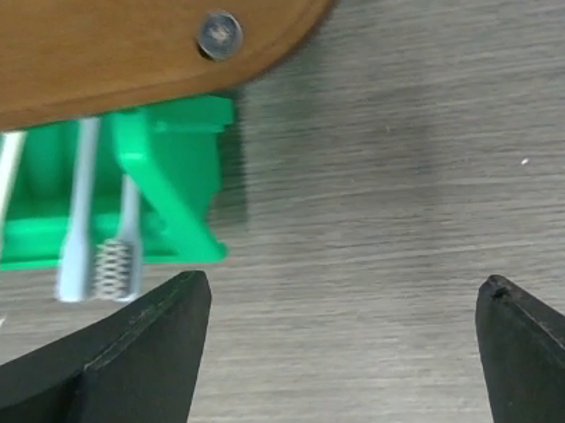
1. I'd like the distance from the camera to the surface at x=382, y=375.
It's about 24.6 cm away.
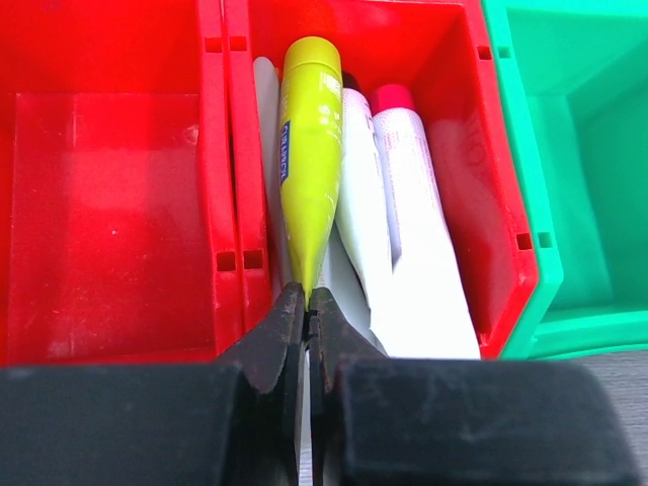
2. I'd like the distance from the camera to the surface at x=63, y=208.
It's about 22.0 cm away.
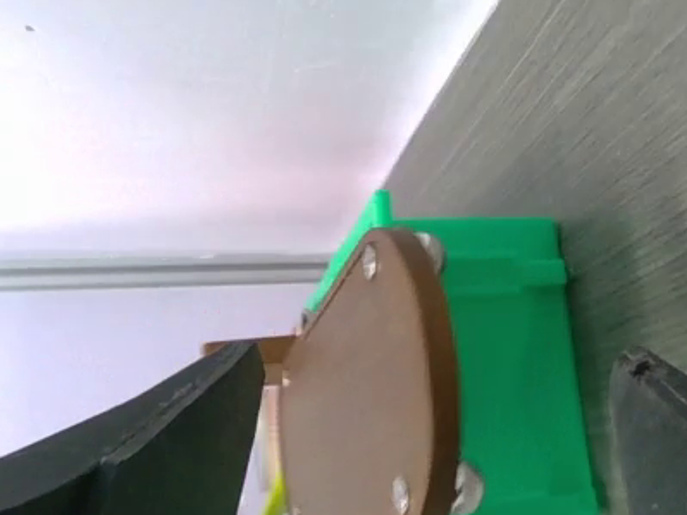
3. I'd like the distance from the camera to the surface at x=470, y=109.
It's about 41.6 cm away.
